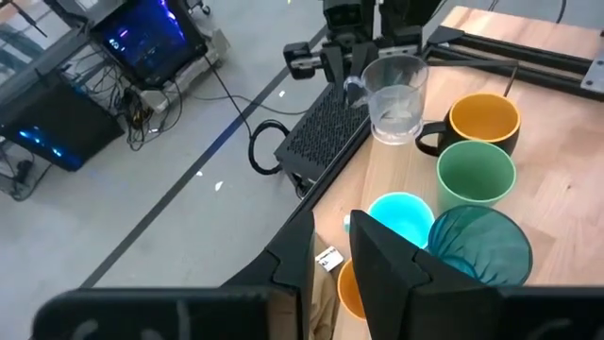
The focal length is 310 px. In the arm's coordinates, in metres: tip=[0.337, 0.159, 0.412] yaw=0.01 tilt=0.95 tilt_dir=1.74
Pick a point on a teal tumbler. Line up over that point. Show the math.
Teal tumbler: at (478, 242)
Going straight down, the gripper lands at: (374, 337)
Offset right in the image ≈ 0.135 m
Offset up in the image ≈ 0.083 m
Image right, in the arm's axes = (cos(yaw), sin(yaw)) = (cos(0.01), sin(0.01)) = (1.000, 0.010)
Image up, in the arm's axes = (-sin(yaw), cos(yaw)) = (-0.010, 1.000)
Move = offset right × image right + offset up × image up = 0.135 × (1.000, 0.010) + 0.083 × (-0.010, 1.000) = (0.134, 0.084) m
Goal = tip + move = (0.337, 0.159) + (0.134, 0.084) = (0.471, 0.243) m
Distance to move = √(0.134² + 0.084²) = 0.158 m
Lined up before the move (within 0.02 m)? 0.158 ≥ 0.02, so no
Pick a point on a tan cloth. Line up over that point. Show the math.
Tan cloth: at (324, 310)
Going straight down, the gripper lands at: (374, 337)
Offset right in the image ≈ -0.066 m
Offset up in the image ≈ 0.032 m
Image right, in the arm's axes = (cos(yaw), sin(yaw)) = (cos(0.01), sin(0.01)) = (1.000, 0.010)
Image up, in the arm's axes = (-sin(yaw), cos(yaw)) = (-0.010, 1.000)
Move = offset right × image right + offset up × image up = -0.066 × (1.000, 0.010) + 0.032 × (-0.010, 1.000) = (-0.066, 0.031) m
Goal = tip + move = (0.337, 0.159) + (-0.066, 0.031) = (0.271, 0.190) m
Distance to move = √((-0.066)² + 0.031²) = 0.073 m
Lined up before the move (within 0.02 m)? 0.073 ≥ 0.02, so no
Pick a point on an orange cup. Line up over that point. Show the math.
Orange cup: at (349, 294)
Going straight down, the gripper lands at: (374, 337)
Offset right in the image ≈ -0.021 m
Offset up in the image ≈ 0.035 m
Image right, in the arm's axes = (cos(yaw), sin(yaw)) = (cos(0.01), sin(0.01)) = (1.000, 0.010)
Image up, in the arm's axes = (-sin(yaw), cos(yaw)) = (-0.010, 1.000)
Move = offset right × image right + offset up × image up = -0.021 × (1.000, 0.010) + 0.035 × (-0.010, 1.000) = (-0.021, 0.035) m
Goal = tip + move = (0.337, 0.159) + (-0.021, 0.035) = (0.316, 0.194) m
Distance to move = √((-0.021)² + 0.035²) = 0.041 m
Lined up before the move (within 0.02 m)? 0.041 ≥ 0.02, so no
